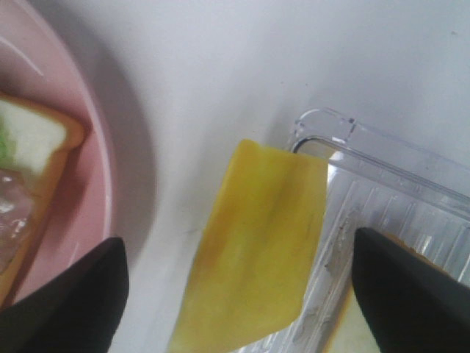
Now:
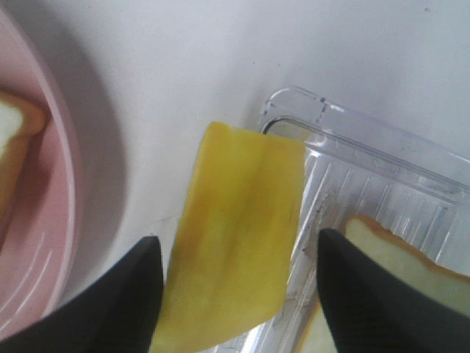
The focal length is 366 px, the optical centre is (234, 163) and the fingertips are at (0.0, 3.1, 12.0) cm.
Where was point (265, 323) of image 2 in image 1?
[284, 336]
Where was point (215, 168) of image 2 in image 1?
[242, 183]
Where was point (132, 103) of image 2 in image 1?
[164, 118]
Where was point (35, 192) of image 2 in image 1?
[71, 202]
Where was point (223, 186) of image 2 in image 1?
[248, 199]
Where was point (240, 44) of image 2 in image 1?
[270, 64]
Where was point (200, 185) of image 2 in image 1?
[226, 198]
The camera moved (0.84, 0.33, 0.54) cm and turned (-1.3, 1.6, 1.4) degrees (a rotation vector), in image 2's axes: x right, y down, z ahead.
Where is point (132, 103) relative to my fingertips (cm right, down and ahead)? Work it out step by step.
Same point in image 1: (164, 118)
Lens distortion: small
Without the rotation = (164, 118) rotated by (1.3, -1.6, -1.4) degrees = (152, 111)
Parallax in x = 152 - 132 = 20 px
Pixels from centre = 152 - 234 = -82 px
Depth = (focal length × move right - pixels from centre × move ahead) / parallax = (366 × 0.84 - (-82) × 0.54) / 20 = (307.44 - (-44.28)) / 20 = 351.72 / 20 = 17.6 cm
Right of the camera = (x - centre x) × depth / focal length = (132 - 234) × 17.6 / 366 = -4.9 cm
Down from the camera = (y - centre y) × depth / focal length = (103 - 163) × 17.6 / 366 = -2.9 cm
Offset = (right, down, depth) - fingertips = (-4.9, -2.9, 17.6) - (0.0, 3.1, 12.0) = (-4.9, -6.0, 5.6) cm
Would the fingertips close on that exact spot? no
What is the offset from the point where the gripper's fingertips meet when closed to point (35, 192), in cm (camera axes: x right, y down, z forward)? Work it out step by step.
Same point in image 1: (71, 202)
Lens distortion: small
Without the rotation = (71, 202) rotated by (1.3, -1.6, -1.4) degrees = (60, 198)
Parallax in x = 60 - 35 = 25 px
Pixels from centre = 60 - 234 = -174 px
Depth = (focal length × move right - pixels from centre × move ahead) / parallax = (366 × 0.84 - (-174) × 0.54) / 25 = (307.44 - (-93.96)) / 25 = 401.4 / 25 = 16.1 cm
Right of the camera = (x - centre x) × depth / focal length = (35 - 234) × 16.1 / 366 = -8.8 cm
Down from the camera = (y - centre y) × depth / focal length = (192 - 163) × 16.1 / 366 = 1.3 cm
Offset = (right, down, depth) - fingertips = (-8.8, 1.3, 16.1) - (0.0, 3.1, 12.0) = (-8.8, -1.8, 4.1) cm
Would the fingertips close on that exact spot? no
